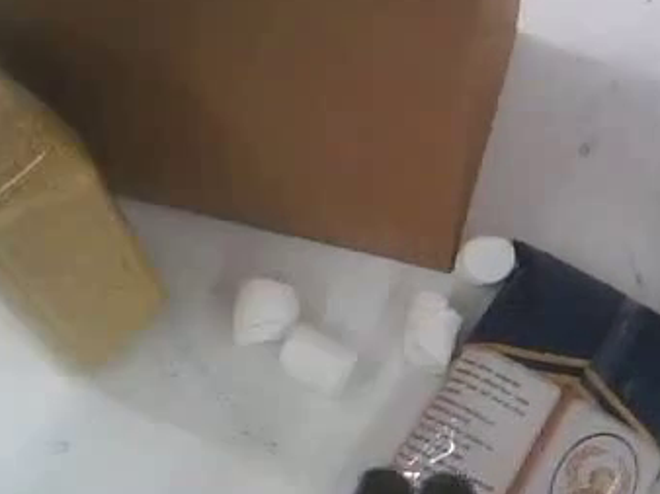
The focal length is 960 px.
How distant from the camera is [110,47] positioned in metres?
0.33

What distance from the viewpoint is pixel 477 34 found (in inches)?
11.27

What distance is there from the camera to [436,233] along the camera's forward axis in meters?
0.39

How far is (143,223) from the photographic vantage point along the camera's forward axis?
447mm

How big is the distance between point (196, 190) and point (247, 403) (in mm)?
94

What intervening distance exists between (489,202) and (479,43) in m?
0.14

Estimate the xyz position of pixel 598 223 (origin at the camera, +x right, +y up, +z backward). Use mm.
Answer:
(120, 11, -422)

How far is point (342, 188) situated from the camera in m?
0.38

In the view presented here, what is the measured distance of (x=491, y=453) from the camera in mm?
349

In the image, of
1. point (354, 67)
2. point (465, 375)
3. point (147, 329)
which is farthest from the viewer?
point (147, 329)

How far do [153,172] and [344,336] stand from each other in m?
0.11

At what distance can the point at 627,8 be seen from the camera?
480 millimetres

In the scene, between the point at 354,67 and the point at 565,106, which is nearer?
the point at 354,67

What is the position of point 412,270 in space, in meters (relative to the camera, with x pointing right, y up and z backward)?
(0.036, -0.010, -0.420)

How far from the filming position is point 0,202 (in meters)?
0.31

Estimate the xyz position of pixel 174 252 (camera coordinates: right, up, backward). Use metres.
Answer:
(-0.069, -0.003, -0.438)

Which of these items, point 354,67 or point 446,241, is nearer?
point 354,67

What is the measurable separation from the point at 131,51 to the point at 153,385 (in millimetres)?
144

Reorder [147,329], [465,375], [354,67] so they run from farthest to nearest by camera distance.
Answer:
[147,329]
[465,375]
[354,67]

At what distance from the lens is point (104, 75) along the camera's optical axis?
0.35 meters

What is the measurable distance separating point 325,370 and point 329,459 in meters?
0.04

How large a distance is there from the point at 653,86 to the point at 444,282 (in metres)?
0.15

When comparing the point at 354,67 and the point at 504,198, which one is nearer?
the point at 354,67
